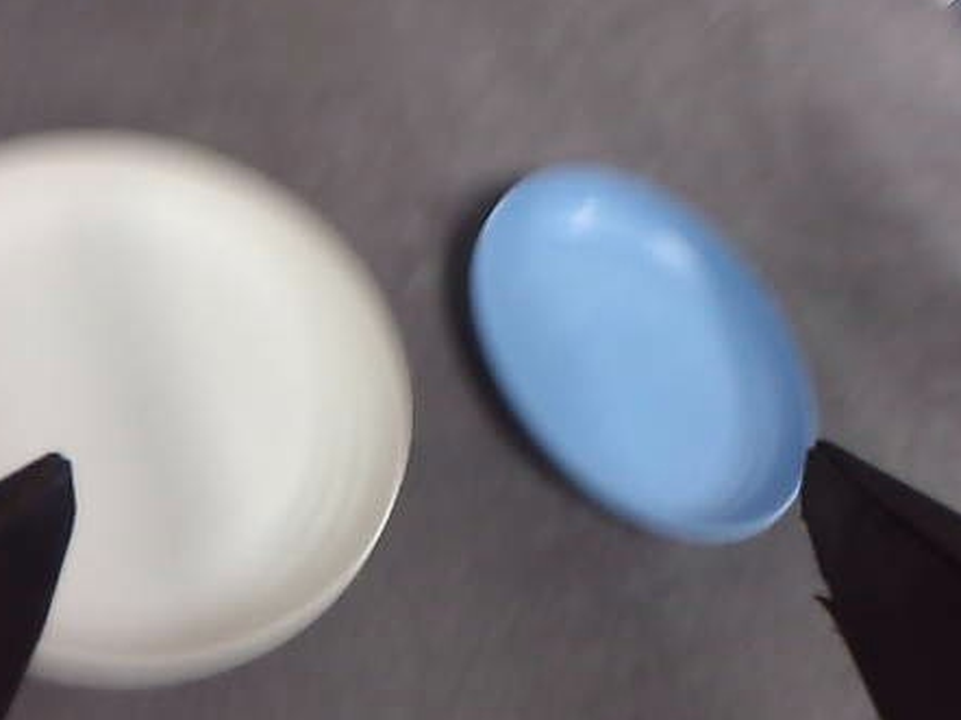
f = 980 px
The separation between the fingertips and the blue plate at (640, 351) measures 399mm.
The distance from the fingertips to the white plate at (114, 301) is 296mm.
